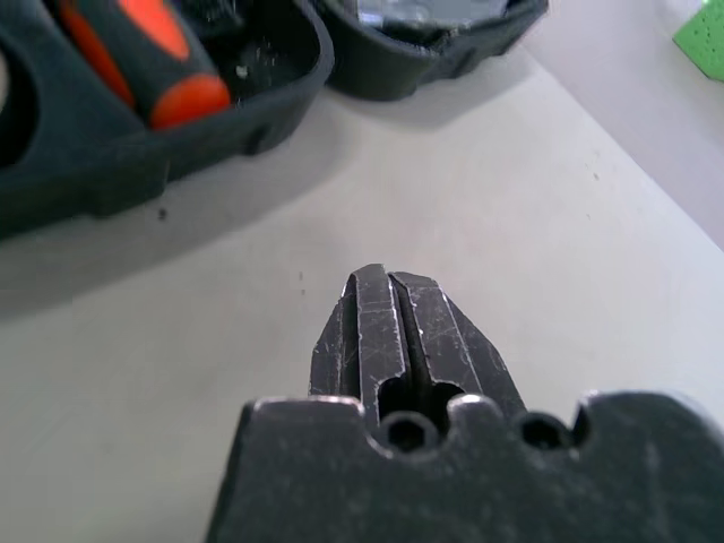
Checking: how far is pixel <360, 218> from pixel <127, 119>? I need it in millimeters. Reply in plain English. Around 74 millimetres.
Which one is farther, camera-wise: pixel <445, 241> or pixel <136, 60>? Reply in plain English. That's pixel <445, 241>.
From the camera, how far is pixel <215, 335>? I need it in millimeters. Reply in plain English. Around 113 millimetres.
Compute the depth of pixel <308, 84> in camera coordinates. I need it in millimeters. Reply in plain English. 136 millimetres or so.
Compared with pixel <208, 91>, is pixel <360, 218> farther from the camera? yes
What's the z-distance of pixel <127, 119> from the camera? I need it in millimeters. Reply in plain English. Estimated at 109 millimetres.
